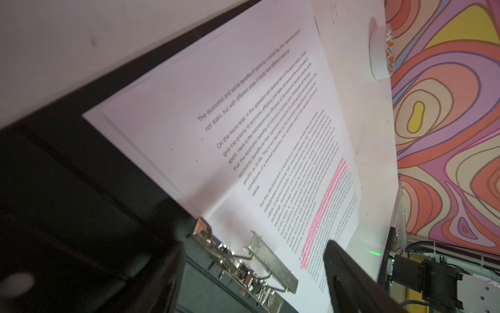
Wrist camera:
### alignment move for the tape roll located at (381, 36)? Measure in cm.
24.9 cm to the right and 12.6 cm up

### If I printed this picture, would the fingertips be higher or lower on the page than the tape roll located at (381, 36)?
Lower

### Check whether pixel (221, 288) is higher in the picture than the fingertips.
No

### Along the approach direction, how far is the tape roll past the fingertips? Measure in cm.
Roughly 31.9 cm

